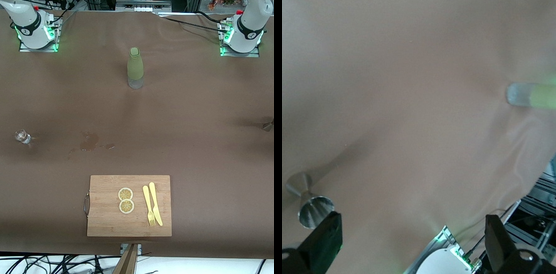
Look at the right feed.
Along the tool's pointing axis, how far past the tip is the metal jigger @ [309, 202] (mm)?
~174 millimetres
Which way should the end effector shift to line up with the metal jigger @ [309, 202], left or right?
Left
